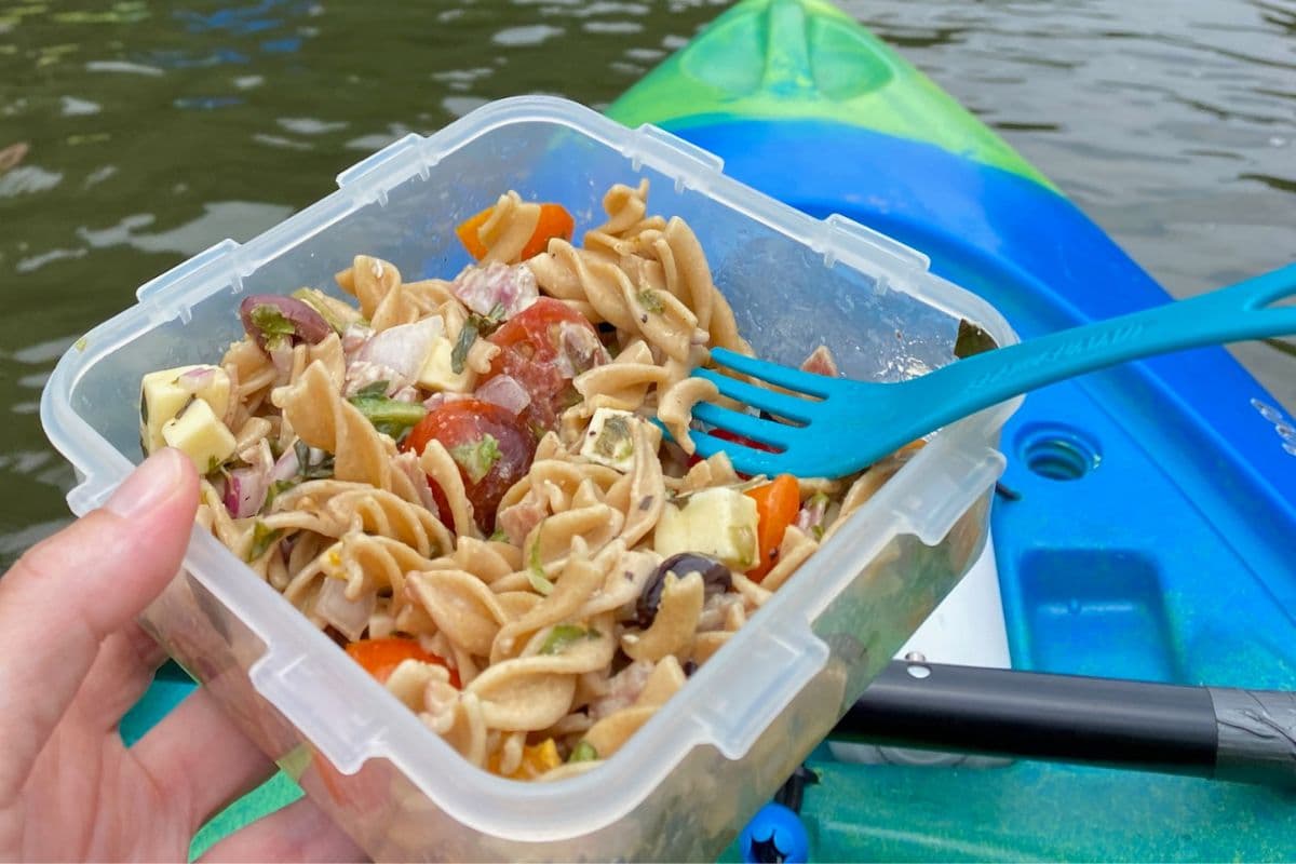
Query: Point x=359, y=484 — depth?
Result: ~0.337 metres
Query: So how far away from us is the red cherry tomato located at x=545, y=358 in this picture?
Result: ~0.374 metres
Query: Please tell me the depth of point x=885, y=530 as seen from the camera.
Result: ~0.324 metres
